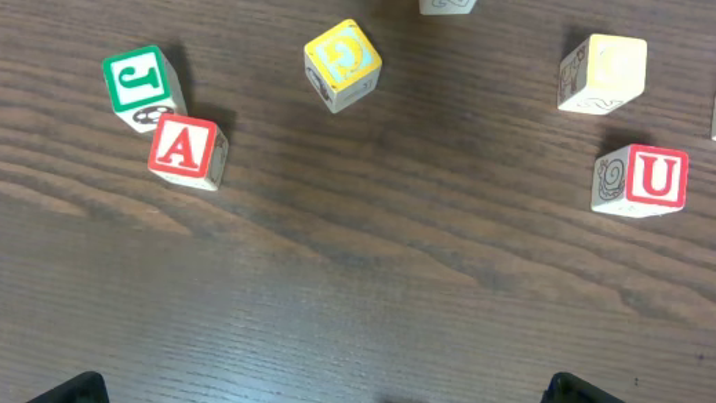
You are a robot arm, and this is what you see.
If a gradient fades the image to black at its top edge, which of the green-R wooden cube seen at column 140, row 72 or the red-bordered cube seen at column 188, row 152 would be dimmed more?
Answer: the green-R wooden cube
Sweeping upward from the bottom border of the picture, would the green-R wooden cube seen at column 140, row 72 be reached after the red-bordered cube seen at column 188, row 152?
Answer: yes
